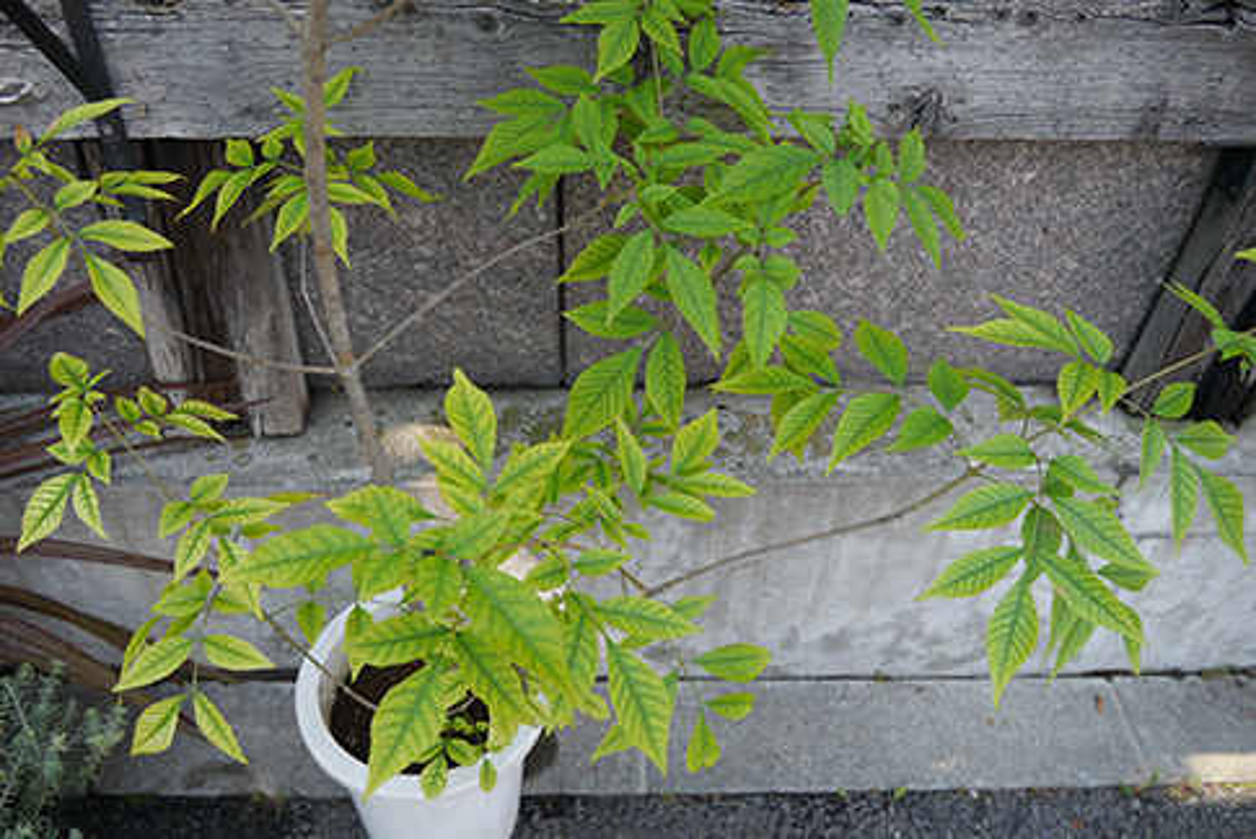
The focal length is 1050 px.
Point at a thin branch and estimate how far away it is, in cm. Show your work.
Location: (814, 537)
Opposite edges: (643, 594), (982, 467)
Size in the image = sqrt((982 - 643)^2 + (594 - 467)^2) = 362 px
Real size ≈ 35.1 cm
Distance = focal length * real size / size in the image = 1050 * 35.1 / 362 = 101.8 cm
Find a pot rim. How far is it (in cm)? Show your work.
Location: (353, 765)
Opposite edges: (296, 684), (477, 783)
Size in the image = sqrt((477 - 296)^2 + (783 - 684)^2) = 206 px
Real size ≈ 22.9 cm
Distance = focal length * real size / size in the image = 1050 * 22.9 / 206 = 116.7 cm
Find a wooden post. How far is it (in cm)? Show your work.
Location: (216, 293)
Opposite edges: (151, 141), (275, 433)
Size in the image = sqrt((275 - 151)^2 + (433 - 141)^2) = 317 px
Real size ≈ 38.1 cm
Distance = focal length * real size / size in the image = 1050 * 38.1 / 317 = 126.2 cm
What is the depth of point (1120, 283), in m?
1.398
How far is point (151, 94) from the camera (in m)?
1.110
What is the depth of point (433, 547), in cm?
71.7
